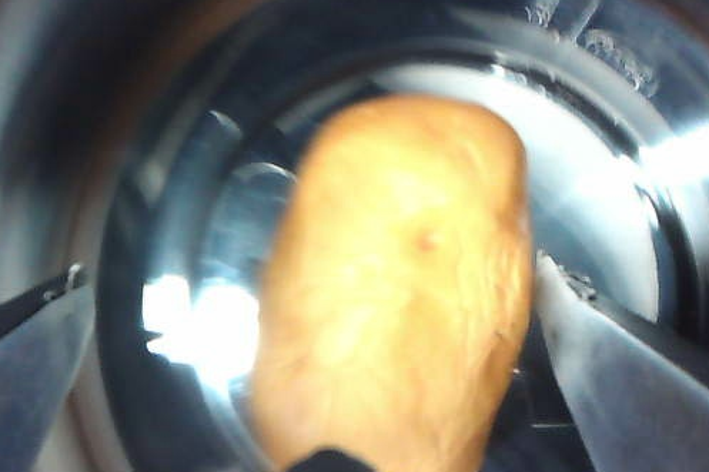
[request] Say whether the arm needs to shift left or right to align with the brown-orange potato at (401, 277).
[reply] right
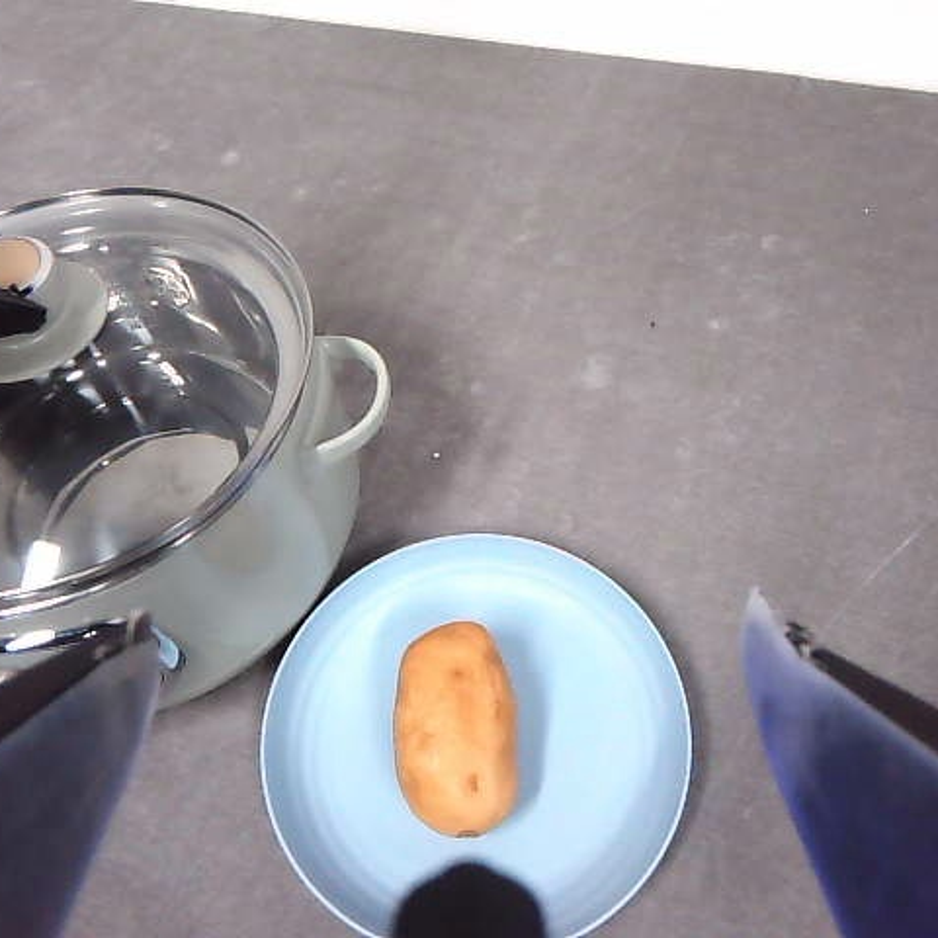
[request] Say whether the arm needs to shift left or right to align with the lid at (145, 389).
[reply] left
